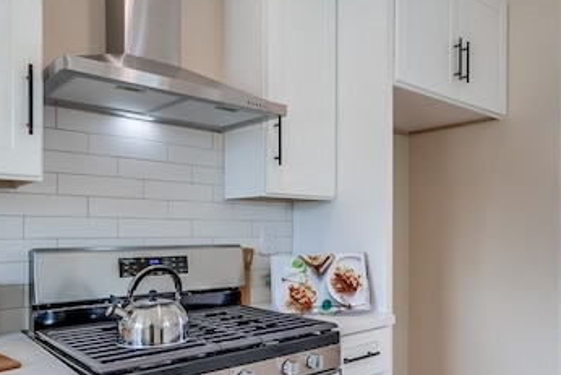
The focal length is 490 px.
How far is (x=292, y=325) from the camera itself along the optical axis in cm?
164

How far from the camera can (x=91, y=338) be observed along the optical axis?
1481mm

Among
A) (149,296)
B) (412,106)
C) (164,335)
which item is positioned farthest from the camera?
(412,106)

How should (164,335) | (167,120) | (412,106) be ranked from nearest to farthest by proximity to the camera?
1. (164,335)
2. (167,120)
3. (412,106)

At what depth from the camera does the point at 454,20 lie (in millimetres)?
2396

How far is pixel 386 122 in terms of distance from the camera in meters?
2.06

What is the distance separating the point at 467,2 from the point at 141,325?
2140 mm

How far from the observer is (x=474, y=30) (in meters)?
2.50

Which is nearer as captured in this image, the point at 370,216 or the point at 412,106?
the point at 370,216

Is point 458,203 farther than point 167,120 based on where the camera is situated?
Yes

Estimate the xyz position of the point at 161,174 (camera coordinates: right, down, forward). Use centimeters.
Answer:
(-47, -4, 206)

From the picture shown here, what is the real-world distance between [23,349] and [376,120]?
152 cm

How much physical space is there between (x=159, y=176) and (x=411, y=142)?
1.73 meters

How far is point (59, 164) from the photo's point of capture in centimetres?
183

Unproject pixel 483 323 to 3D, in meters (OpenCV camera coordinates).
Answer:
(1.15, 0.77, 2.64)

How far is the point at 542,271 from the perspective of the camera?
2391 mm

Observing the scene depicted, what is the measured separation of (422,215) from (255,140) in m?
1.43

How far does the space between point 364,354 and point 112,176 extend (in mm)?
1171

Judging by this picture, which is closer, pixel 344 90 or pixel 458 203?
pixel 344 90

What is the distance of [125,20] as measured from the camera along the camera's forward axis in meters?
1.84

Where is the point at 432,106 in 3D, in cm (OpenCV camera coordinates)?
(76, -39, 246)

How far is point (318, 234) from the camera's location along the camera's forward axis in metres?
2.31

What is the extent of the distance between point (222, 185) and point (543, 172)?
161 cm
